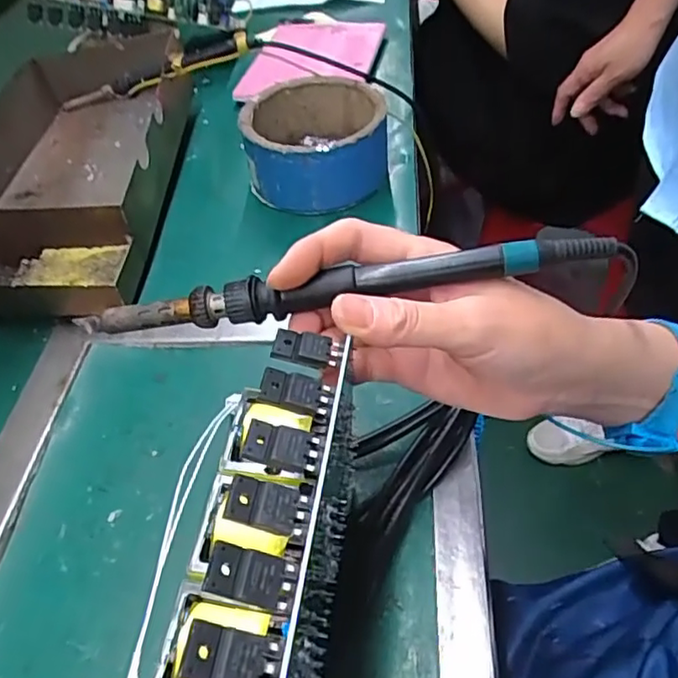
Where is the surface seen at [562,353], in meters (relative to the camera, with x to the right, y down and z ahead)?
(0.093, 0.006, 0.252)

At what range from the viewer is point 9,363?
1.442 ft

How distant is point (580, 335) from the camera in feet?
0.845

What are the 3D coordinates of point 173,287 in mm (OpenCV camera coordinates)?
(-137, -43, 500)

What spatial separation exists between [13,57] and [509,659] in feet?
2.751

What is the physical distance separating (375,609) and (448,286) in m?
0.166

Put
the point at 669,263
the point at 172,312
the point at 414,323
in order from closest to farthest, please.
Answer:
the point at 414,323
the point at 172,312
the point at 669,263

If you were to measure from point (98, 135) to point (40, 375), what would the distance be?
0.299 m

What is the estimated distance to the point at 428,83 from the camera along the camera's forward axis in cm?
93.4

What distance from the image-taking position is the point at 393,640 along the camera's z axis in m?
0.292

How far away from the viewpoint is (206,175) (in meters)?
0.591

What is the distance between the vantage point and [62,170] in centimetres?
57.4

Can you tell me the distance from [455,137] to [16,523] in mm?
868

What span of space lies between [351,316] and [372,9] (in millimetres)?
706

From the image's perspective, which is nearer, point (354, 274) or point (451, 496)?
point (354, 274)

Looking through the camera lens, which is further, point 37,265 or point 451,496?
point 37,265

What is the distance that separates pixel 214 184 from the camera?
585 millimetres

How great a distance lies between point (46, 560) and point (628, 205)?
0.962 m

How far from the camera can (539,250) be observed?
0.247 meters

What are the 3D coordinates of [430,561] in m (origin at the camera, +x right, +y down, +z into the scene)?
(0.048, 0.116, 0.315)

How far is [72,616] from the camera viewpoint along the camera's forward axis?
1.031ft

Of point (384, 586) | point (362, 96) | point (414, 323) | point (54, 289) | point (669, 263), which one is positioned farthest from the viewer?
point (362, 96)

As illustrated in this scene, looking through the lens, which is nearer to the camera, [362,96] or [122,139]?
[362,96]
